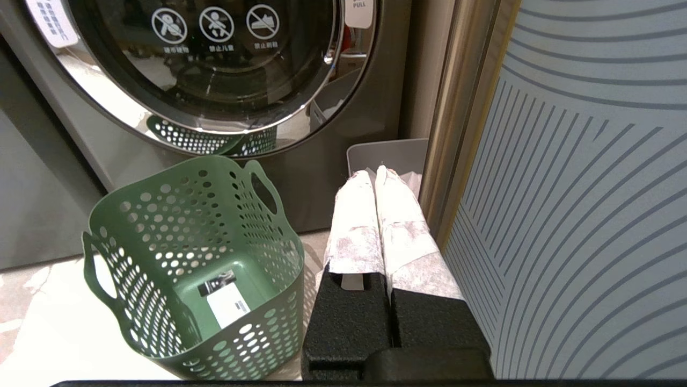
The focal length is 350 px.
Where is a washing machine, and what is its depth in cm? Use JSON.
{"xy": [177, 79], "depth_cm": 61.0}
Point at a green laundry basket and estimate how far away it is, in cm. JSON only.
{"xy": [184, 227], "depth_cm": 77.9}
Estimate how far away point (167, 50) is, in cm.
57.5
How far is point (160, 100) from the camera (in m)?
0.626
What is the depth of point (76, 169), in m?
0.753
